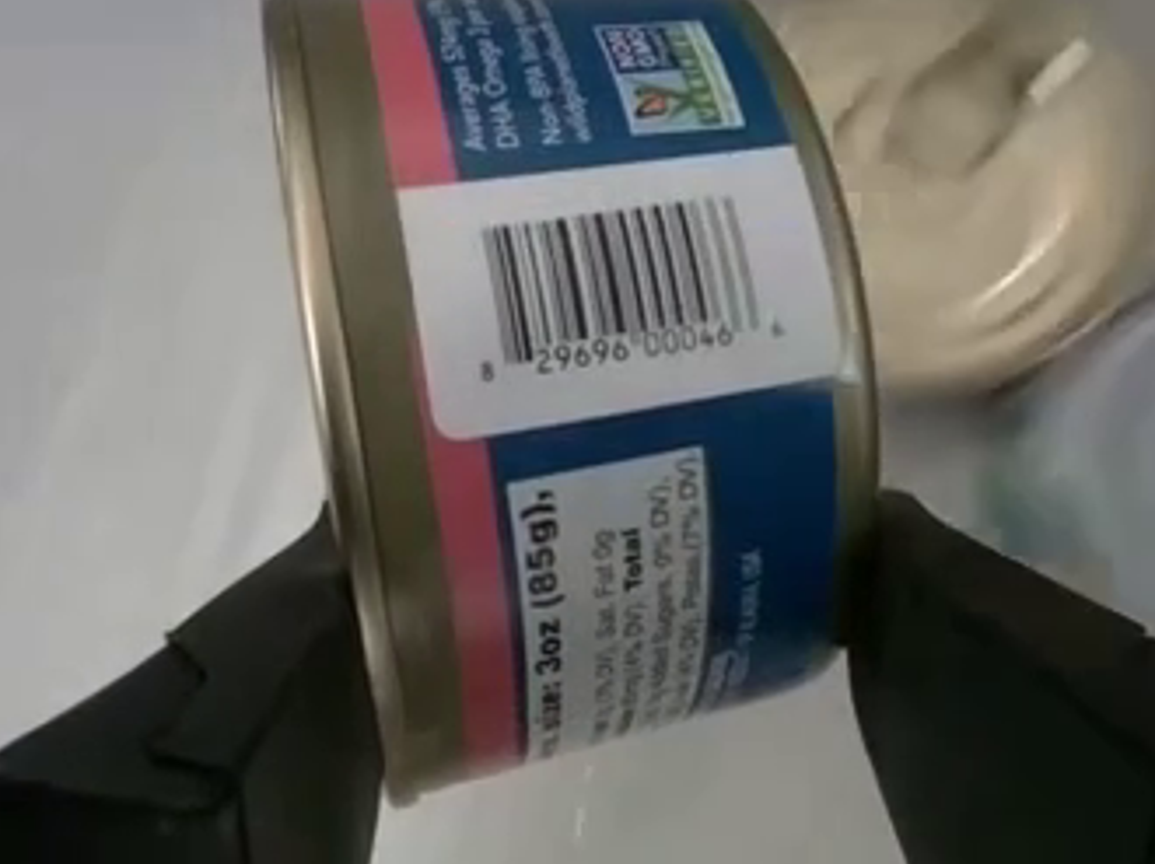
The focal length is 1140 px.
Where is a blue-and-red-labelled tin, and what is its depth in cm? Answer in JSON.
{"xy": [582, 348], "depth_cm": 8.0}
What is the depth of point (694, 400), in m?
0.081
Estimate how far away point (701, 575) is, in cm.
8.5
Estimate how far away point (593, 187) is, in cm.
8.2
